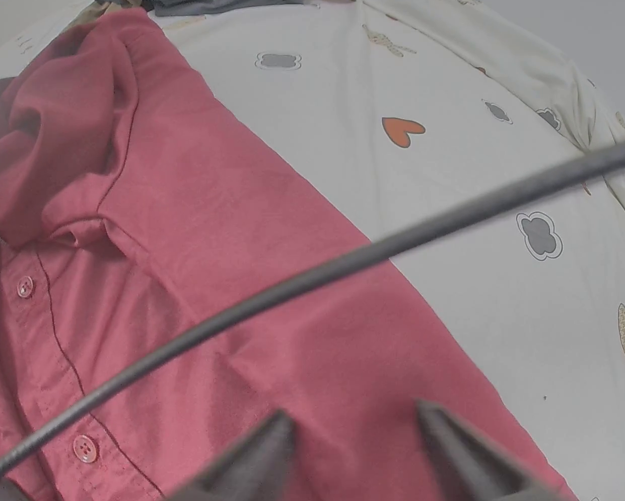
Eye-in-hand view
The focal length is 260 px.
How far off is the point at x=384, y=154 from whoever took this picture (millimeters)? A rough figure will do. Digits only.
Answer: 174
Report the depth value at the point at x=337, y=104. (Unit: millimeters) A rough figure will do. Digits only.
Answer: 197
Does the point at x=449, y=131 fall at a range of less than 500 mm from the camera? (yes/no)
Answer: yes
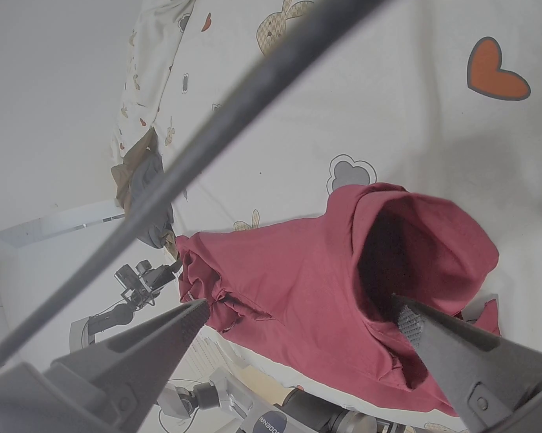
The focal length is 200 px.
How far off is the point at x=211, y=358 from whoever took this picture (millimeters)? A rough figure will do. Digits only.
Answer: 2425
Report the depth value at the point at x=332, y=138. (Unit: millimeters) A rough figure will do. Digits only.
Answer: 156
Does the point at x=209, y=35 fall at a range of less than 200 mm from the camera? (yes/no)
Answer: no
